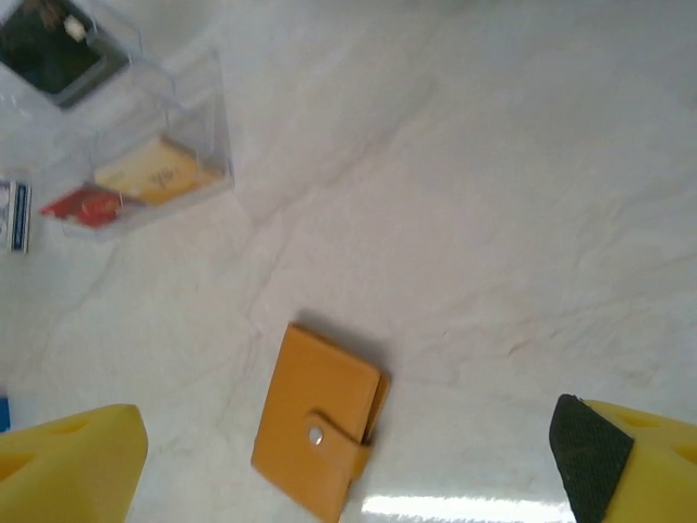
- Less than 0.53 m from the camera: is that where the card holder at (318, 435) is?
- yes
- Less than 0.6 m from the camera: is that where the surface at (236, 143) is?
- yes
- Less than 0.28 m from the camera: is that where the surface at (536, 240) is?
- yes
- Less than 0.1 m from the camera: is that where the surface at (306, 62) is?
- no
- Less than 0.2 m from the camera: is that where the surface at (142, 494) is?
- no
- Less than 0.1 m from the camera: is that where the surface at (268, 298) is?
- no
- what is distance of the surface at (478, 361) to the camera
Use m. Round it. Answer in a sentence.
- The surface at (478, 361) sits about 0.22 m away.
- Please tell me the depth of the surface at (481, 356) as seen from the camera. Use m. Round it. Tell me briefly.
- Maybe 0.22 m.
